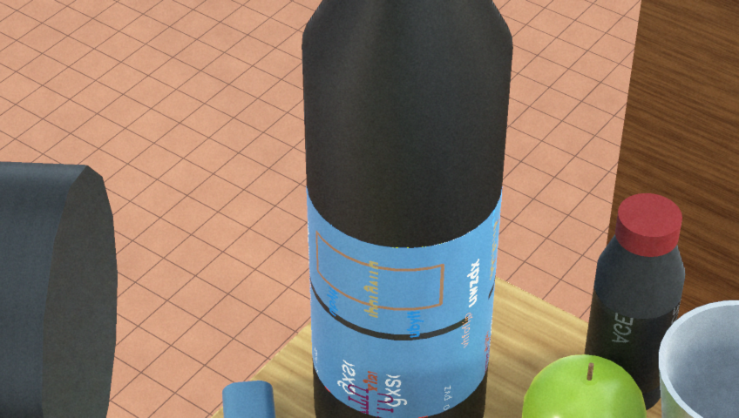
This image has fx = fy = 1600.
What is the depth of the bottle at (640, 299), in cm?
77.2
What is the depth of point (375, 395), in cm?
75.7
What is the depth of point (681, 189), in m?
1.191
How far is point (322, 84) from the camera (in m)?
0.647
